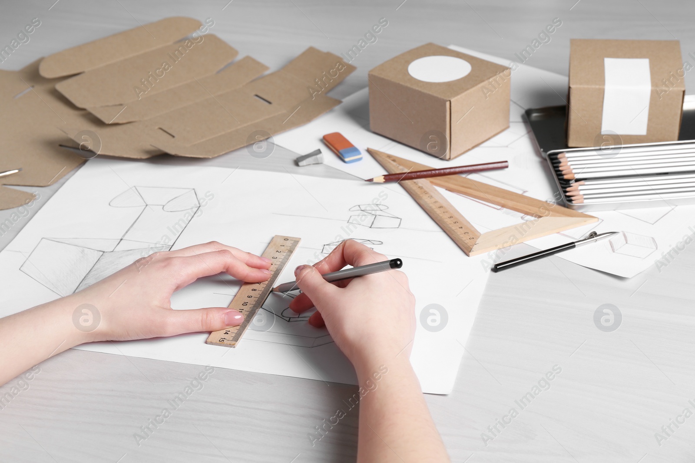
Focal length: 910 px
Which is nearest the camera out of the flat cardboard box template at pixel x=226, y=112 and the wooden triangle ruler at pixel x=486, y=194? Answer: wooden triangle ruler
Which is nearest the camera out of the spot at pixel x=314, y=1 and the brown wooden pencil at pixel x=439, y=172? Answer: brown wooden pencil at pixel x=439, y=172
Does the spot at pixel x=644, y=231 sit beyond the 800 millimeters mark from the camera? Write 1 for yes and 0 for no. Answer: 1
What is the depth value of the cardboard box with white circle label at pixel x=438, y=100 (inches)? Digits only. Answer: 42.0
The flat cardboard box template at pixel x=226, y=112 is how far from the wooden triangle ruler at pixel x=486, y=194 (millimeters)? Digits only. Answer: 377
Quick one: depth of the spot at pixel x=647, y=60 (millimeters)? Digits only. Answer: 1074
